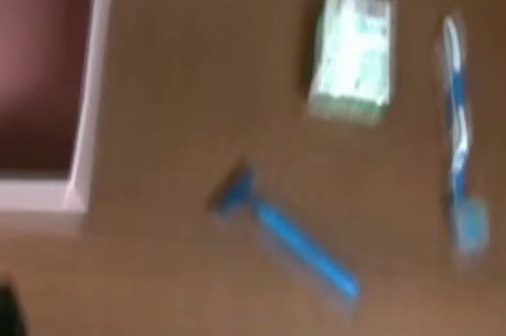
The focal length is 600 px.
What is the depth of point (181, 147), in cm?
41.6
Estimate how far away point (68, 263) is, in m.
0.372
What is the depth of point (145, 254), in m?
0.386
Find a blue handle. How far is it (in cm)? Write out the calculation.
Location: (284, 229)
Opposite edges: (257, 207), (357, 296)
Apparent size = √((357 − 257)² + (296 − 207)²) = 134 px
Real size ≈ 9.2 cm
Distance from the camera = focal length × real size / apparent size = 600 × 9.2 / 134 = 41.2 cm
